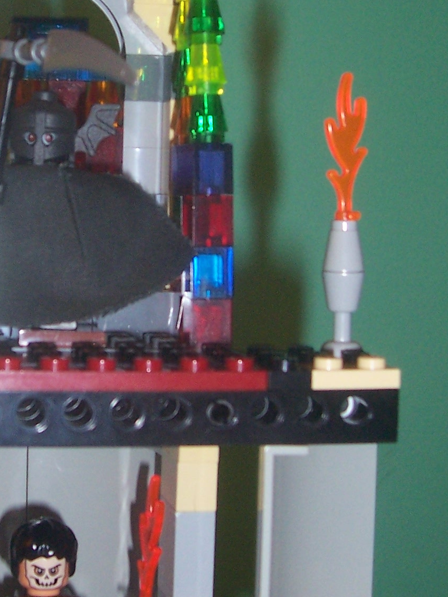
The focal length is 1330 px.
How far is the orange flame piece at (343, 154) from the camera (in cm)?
24.6
